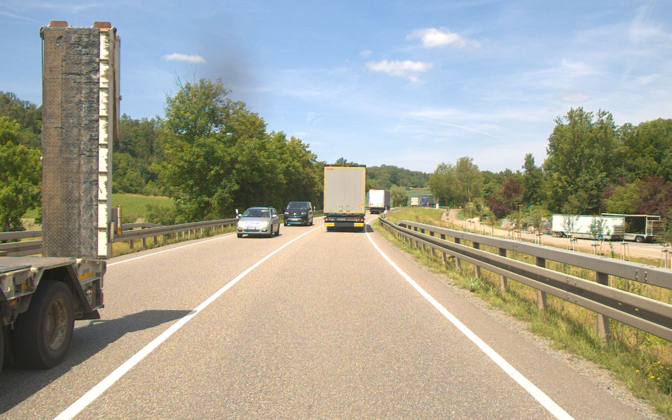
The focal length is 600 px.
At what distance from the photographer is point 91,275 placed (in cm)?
640

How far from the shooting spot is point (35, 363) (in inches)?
203

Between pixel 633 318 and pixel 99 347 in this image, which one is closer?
pixel 633 318

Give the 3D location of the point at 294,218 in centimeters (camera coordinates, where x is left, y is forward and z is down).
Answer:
(329, 4689, 66)

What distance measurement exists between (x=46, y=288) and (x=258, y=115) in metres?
56.5

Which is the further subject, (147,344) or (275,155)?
(275,155)

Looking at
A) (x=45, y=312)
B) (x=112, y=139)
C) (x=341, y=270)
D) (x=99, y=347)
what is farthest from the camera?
(x=341, y=270)

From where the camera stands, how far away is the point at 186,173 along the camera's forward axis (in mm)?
52866

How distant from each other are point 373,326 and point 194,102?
159 feet

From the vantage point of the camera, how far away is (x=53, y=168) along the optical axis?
3074 inches

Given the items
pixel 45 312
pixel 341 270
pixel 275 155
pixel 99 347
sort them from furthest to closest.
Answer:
pixel 275 155
pixel 341 270
pixel 99 347
pixel 45 312

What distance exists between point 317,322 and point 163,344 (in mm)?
2145

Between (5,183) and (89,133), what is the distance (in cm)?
8112

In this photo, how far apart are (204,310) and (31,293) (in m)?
3.93

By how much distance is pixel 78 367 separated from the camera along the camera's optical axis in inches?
224

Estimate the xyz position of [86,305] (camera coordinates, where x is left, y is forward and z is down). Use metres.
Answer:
(2.62, 6.27, 0.96)

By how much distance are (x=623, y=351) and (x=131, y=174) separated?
6.10 metres

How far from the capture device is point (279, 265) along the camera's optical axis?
15.8 meters

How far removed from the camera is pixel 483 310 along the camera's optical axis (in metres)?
9.12

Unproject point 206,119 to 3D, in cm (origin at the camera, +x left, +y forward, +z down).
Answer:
(1154, 5286, -767)

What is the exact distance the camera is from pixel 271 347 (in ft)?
21.4

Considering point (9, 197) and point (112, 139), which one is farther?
point (9, 197)

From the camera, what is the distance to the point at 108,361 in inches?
233
